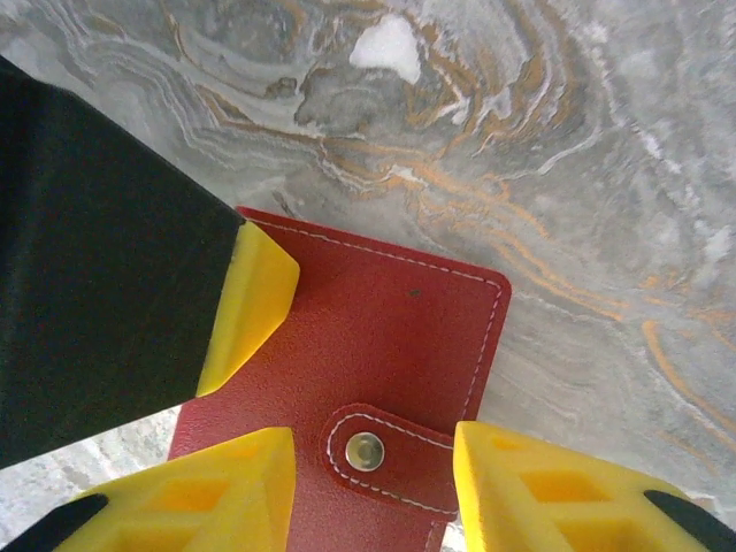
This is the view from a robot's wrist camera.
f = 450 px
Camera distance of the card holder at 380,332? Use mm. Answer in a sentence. The card holder at 380,332 lies at roughly 117 millimeters from the camera.
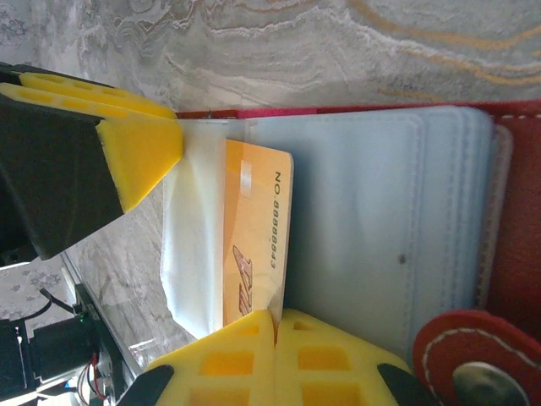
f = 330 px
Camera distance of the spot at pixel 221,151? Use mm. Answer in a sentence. The spot at pixel 221,151 lies at roughly 119 millimeters from the camera.
